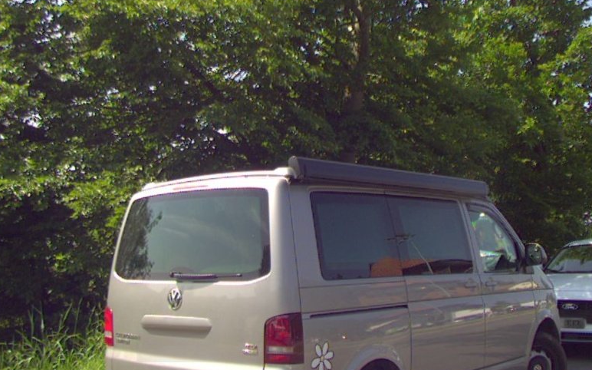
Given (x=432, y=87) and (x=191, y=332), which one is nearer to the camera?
(x=191, y=332)

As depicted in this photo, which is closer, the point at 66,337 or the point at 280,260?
the point at 280,260

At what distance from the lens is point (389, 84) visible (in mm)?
12873

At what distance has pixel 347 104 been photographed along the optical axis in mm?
10565

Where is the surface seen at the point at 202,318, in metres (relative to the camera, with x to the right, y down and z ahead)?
(-0.59, 0.80, 4.67)

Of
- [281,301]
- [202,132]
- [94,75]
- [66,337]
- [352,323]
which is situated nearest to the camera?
[281,301]

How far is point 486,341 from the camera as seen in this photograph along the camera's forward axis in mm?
6164

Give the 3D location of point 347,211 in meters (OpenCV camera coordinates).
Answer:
(0.33, 0.17, 5.07)

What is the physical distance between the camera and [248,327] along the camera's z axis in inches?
176

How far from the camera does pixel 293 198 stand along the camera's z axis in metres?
4.65

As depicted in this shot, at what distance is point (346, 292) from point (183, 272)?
1.04 meters

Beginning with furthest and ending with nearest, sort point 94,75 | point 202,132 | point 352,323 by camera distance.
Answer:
1. point 94,75
2. point 202,132
3. point 352,323

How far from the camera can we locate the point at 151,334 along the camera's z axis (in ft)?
16.4

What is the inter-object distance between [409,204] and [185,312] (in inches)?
70.2

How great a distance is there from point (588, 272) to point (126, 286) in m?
7.26

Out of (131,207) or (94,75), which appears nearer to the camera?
(131,207)

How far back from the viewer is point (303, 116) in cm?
909

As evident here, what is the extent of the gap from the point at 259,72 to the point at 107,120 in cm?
447

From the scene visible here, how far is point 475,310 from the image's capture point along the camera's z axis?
238 inches

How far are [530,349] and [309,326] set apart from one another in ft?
10.4

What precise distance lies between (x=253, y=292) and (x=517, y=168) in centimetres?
1219

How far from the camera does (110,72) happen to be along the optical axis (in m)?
9.75

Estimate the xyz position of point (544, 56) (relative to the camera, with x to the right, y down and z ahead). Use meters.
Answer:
(5.50, -2.73, 17.79)
